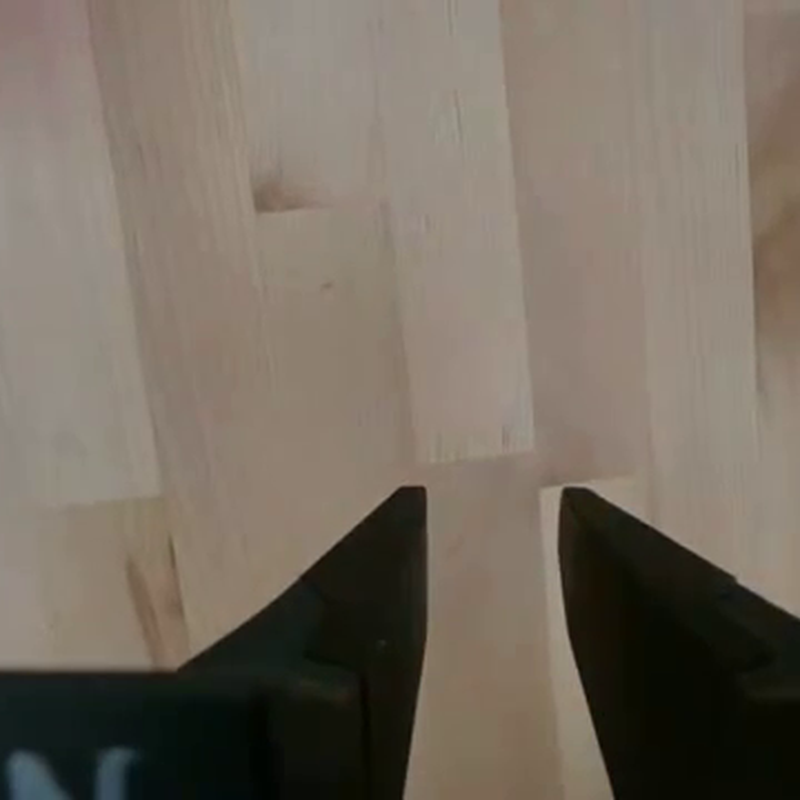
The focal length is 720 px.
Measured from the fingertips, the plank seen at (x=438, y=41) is 20.1 cm away.
